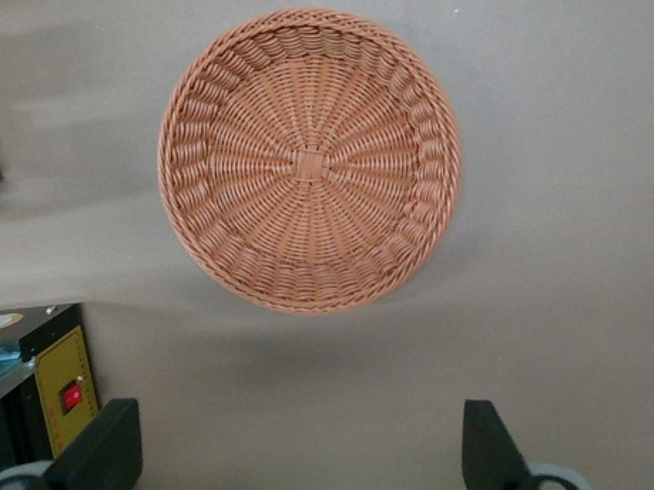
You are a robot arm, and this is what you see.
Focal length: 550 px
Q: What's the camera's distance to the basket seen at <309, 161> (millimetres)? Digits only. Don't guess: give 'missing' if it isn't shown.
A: 577
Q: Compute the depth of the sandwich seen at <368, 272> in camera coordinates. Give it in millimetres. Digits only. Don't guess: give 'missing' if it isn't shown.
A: missing
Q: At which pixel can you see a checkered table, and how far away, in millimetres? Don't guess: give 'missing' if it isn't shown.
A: missing
